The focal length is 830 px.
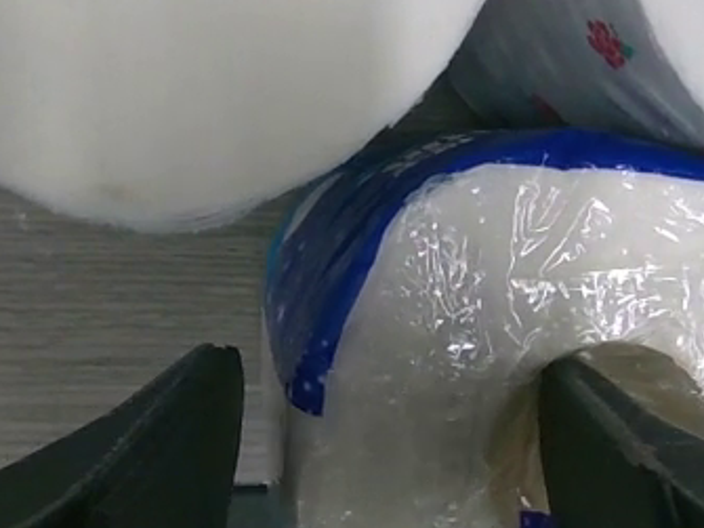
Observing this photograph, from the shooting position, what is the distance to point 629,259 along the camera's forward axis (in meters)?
0.13

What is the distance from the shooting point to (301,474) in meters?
0.13

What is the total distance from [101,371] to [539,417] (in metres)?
0.14

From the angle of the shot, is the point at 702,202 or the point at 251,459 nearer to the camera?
the point at 702,202

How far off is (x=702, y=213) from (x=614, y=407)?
0.123 ft

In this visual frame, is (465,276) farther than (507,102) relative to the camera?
No

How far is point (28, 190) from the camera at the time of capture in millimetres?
110

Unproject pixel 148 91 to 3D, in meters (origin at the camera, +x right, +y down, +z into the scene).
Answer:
(-0.027, -0.022, 0.110)

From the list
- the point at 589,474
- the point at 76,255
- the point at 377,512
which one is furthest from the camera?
the point at 76,255

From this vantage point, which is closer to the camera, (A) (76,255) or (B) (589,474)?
(B) (589,474)

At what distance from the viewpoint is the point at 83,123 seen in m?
0.11

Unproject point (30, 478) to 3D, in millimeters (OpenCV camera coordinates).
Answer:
(-35, 23, 91)

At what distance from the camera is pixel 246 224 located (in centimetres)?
22.9

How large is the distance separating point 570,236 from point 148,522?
0.07 m

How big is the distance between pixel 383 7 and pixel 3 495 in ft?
0.25

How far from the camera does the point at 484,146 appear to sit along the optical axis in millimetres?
128

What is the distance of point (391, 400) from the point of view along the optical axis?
0.12 metres

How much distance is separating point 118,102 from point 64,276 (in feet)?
0.41

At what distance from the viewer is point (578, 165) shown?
12.4 centimetres

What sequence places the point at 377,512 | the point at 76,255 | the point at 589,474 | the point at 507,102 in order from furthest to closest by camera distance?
1. the point at 76,255
2. the point at 507,102
3. the point at 377,512
4. the point at 589,474

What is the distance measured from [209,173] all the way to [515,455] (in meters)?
0.06

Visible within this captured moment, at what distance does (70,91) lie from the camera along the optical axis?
10.9 cm

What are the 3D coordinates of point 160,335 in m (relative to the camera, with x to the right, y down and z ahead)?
(-0.052, 0.020, 0.230)
